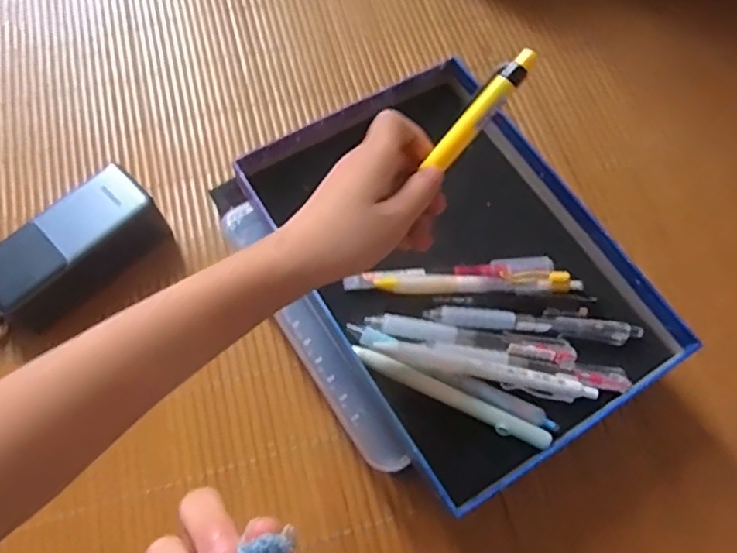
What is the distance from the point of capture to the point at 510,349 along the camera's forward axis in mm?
376

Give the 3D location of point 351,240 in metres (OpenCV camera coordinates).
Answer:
(-0.008, -0.017, 0.275)

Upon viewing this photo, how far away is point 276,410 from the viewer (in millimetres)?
424

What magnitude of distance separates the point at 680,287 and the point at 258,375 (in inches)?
13.05

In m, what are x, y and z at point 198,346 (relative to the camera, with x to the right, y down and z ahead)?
(-0.075, 0.031, 0.263)

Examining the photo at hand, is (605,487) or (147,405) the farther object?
(605,487)

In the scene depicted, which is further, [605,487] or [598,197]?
[598,197]

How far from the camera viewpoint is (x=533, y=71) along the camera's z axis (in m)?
0.55

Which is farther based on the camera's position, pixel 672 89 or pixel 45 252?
pixel 672 89

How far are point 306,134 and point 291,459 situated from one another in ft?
0.74

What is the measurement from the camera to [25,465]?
8.80 inches

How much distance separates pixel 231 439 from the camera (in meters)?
0.42

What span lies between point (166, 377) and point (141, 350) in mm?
23

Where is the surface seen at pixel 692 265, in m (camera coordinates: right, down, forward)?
(0.259, -0.009, 0.476)

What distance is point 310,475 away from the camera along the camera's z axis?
406 mm

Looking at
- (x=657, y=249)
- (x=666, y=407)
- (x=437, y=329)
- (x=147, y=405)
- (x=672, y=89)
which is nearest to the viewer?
(x=147, y=405)

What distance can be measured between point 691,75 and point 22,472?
615 millimetres

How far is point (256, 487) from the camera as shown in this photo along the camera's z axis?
405 millimetres

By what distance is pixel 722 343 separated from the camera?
1.490 ft

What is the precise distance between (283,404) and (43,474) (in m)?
0.20

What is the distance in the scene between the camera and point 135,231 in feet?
1.44

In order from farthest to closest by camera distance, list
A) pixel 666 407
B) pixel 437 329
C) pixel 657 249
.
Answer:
pixel 657 249, pixel 666 407, pixel 437 329

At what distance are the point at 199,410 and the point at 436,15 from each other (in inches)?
16.69
